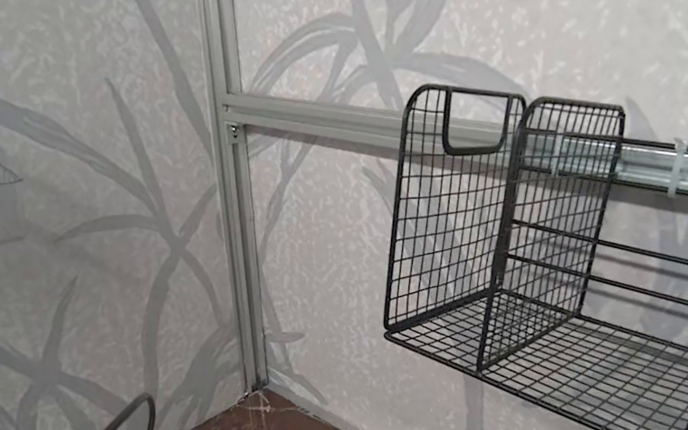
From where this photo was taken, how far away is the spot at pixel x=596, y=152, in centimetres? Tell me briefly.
Depth: 47.0 centimeters.
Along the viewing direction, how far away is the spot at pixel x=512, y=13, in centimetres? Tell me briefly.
That's 54.3 centimeters.
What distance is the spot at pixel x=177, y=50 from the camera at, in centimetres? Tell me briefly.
77.7 centimeters from the camera.
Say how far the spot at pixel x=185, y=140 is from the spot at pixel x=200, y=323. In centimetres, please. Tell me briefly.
I get 24.3 centimeters.
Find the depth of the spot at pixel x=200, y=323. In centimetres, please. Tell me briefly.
I'd say 85.9 centimeters.
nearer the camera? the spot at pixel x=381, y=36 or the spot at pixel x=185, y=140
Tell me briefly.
The spot at pixel x=381, y=36 is nearer the lens.
